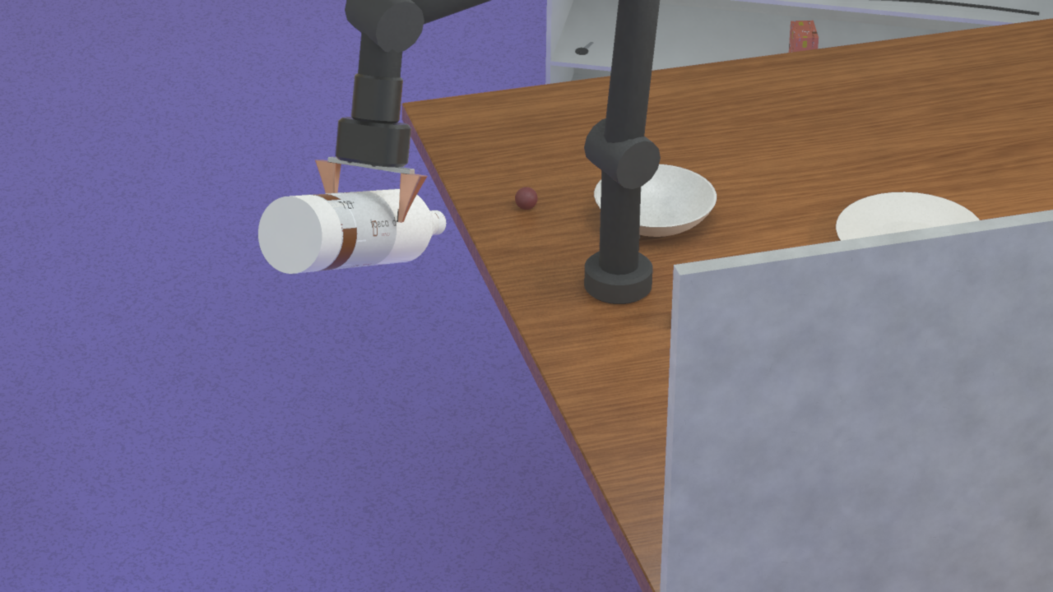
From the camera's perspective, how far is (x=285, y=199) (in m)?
3.66

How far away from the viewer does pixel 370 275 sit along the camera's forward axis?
5.27 m

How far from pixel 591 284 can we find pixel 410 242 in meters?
0.33

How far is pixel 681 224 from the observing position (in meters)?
4.13

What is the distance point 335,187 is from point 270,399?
1.21 m

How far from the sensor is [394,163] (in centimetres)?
374.8

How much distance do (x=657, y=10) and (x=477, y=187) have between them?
51.4cm

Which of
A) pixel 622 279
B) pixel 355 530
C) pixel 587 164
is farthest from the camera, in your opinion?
pixel 355 530

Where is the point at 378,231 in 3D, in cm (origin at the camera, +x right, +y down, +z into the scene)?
(-17.1, -7.5, 373.6)

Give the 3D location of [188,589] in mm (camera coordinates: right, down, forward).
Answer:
(-478, 417, 4570)

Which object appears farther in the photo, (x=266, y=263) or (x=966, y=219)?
(x=266, y=263)

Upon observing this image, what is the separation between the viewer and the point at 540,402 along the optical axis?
4.97 metres

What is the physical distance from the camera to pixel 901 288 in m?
3.34

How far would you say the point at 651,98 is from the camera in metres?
4.49

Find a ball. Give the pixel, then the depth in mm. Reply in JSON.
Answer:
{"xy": [526, 198], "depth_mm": 4218}

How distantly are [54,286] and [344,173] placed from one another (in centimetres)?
58.4

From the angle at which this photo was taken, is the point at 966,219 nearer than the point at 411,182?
No

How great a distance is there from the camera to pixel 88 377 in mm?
5014
